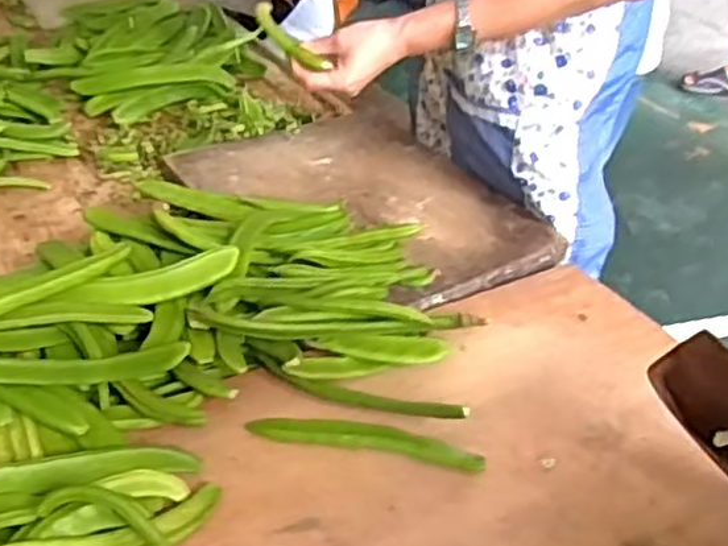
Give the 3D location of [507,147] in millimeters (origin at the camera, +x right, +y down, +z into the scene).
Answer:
(163, -144, 971)

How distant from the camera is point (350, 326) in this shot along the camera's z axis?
2.492 feet

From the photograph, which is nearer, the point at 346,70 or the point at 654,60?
the point at 346,70

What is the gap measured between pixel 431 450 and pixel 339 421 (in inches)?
3.33

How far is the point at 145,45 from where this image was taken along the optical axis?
1.314m

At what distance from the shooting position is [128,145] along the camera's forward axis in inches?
45.10

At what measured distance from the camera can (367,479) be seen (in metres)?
0.657

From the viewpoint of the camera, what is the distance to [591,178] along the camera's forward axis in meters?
1.007

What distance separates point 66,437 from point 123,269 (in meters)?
0.235

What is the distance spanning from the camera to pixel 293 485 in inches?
25.55

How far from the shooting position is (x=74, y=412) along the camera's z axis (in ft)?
2.083

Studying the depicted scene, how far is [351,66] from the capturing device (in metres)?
0.839

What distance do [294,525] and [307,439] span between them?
8.5 centimetres

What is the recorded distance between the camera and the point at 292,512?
630mm

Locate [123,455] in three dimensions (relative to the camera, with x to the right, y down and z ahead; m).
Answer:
(-0.203, 0.154, 0.632)

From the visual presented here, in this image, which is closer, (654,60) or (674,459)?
(674,459)

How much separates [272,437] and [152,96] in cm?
78.0

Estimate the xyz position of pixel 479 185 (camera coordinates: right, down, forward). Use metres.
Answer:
(0.144, -0.110, 1.056)

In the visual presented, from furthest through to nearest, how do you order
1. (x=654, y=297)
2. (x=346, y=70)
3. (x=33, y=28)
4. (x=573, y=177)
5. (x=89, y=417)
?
1. (x=654, y=297)
2. (x=33, y=28)
3. (x=573, y=177)
4. (x=346, y=70)
5. (x=89, y=417)

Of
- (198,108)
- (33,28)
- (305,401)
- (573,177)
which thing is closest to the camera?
(305,401)

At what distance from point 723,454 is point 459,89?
53.2 centimetres

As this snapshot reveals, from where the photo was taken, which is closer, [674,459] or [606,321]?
[674,459]

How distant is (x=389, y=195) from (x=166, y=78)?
471 mm
